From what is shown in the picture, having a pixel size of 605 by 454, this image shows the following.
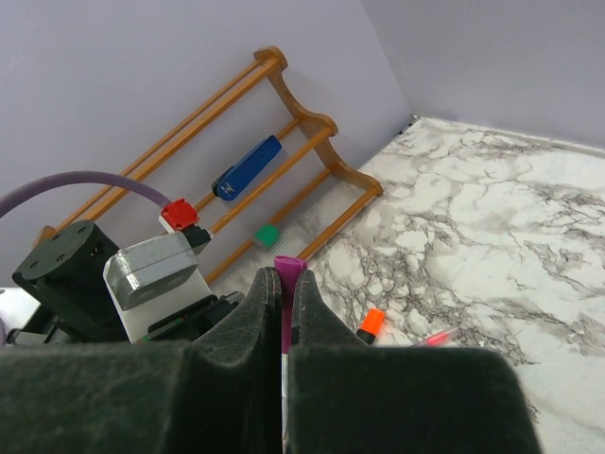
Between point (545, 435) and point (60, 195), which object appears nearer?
point (545, 435)

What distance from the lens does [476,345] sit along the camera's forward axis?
41.9 centimetres

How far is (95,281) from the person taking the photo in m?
0.261

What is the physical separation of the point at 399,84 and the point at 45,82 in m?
0.676

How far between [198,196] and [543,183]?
0.587 meters

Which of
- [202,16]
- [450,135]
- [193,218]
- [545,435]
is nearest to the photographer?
[545,435]

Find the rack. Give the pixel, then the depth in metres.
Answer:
(315,141), 0.646 metres

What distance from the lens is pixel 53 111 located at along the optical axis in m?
0.596

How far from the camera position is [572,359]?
0.361 m

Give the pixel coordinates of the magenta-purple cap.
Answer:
[288,270]

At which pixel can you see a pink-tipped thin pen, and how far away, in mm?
[441,336], 443 mm

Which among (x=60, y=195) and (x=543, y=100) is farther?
(x=60, y=195)

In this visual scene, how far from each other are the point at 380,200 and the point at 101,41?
540mm

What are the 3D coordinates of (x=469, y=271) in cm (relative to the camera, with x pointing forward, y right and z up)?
(48.9, 21.7, -5.6)

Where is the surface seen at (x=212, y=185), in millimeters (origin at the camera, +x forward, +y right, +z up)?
(703, -177, 83)

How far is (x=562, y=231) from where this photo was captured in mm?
457

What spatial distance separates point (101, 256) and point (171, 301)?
6.9cm

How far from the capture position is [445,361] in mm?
32

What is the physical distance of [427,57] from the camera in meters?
0.687

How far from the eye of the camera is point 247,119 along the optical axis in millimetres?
715
